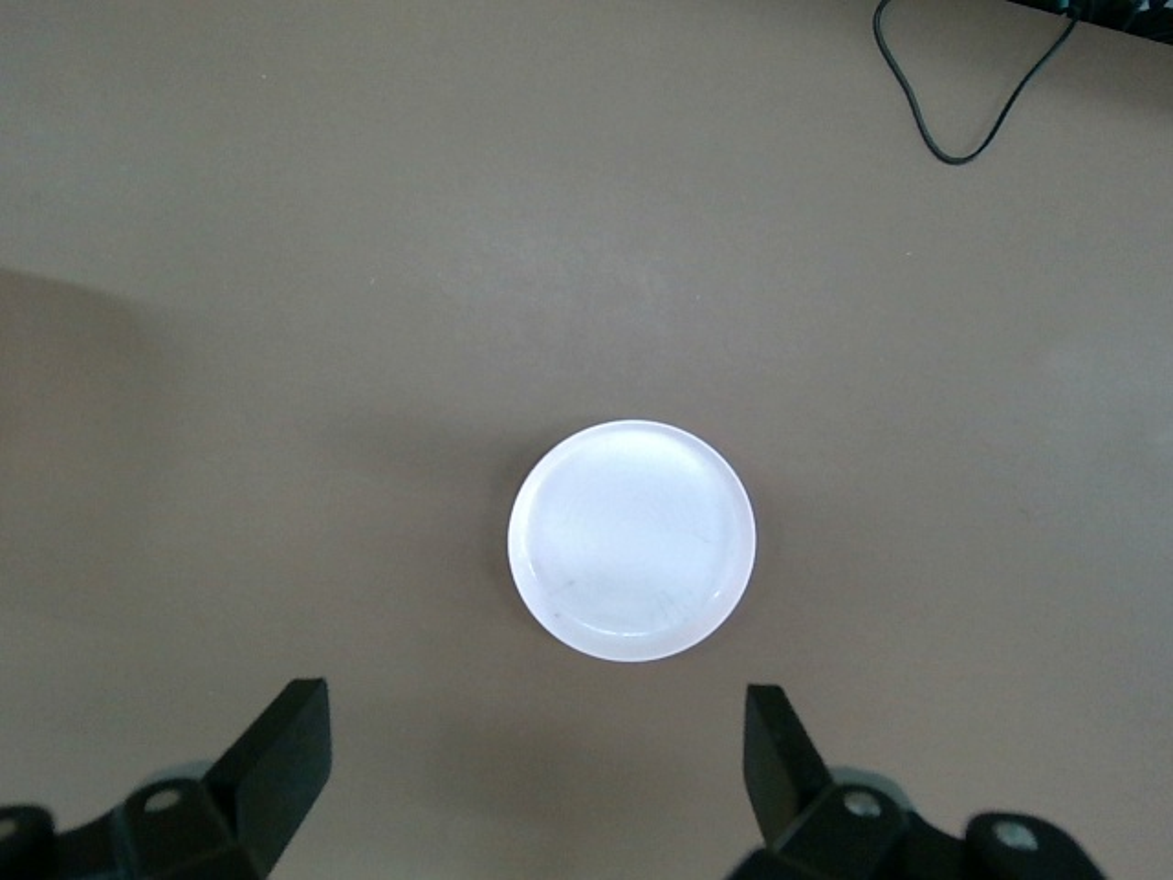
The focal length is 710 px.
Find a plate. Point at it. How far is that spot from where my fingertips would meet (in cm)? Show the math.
Where the fingertips would meet: at (544, 701), depth ≈ 16.4 cm
Plate: at (633, 539), depth ≈ 54.1 cm
Forward = object depth − fingertip depth = 54.1 − 16.4 = 37.7 cm
Right of the fingertips ≈ 4.3 cm
Down from the fingertips ≈ 1.4 cm
Straight-line distance = √(forward² + right² + down²) = √(37.7² + 4.3² + 1.4²) = 38.0 cm
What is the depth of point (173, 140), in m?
0.51
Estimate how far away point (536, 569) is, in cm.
53.9
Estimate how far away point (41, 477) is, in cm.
53.6
